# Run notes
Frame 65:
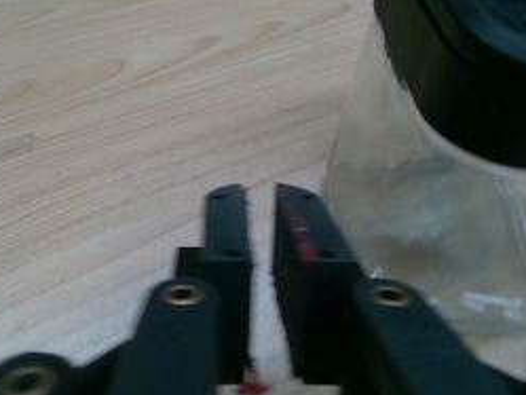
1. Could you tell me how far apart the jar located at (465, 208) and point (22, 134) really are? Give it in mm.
About 169 mm
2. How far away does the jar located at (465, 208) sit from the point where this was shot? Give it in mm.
About 172 mm
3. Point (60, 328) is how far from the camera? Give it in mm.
About 123 mm
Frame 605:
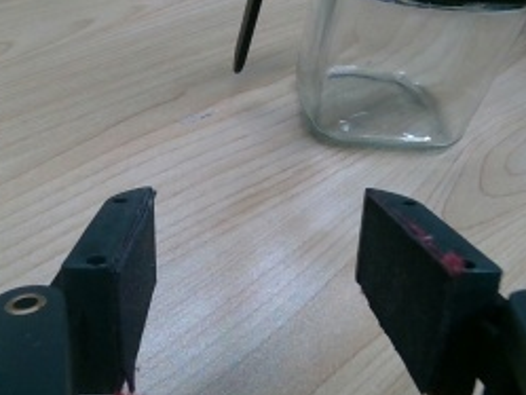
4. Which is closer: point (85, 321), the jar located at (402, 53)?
Point (85, 321)
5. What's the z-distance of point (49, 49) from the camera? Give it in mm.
About 234 mm
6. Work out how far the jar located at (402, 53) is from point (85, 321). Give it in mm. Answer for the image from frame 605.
About 154 mm
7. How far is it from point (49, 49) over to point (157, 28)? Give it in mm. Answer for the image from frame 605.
About 64 mm
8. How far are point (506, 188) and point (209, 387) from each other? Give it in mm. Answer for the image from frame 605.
About 149 mm
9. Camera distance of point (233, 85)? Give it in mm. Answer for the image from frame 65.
About 205 mm
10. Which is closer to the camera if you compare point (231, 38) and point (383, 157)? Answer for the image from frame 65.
Point (383, 157)
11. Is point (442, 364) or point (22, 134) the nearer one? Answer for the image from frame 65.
Point (442, 364)
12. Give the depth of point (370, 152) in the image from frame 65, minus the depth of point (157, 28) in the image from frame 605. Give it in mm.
-79 mm
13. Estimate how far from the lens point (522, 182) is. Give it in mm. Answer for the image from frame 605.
About 206 mm
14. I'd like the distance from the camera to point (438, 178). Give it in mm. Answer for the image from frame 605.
About 201 mm
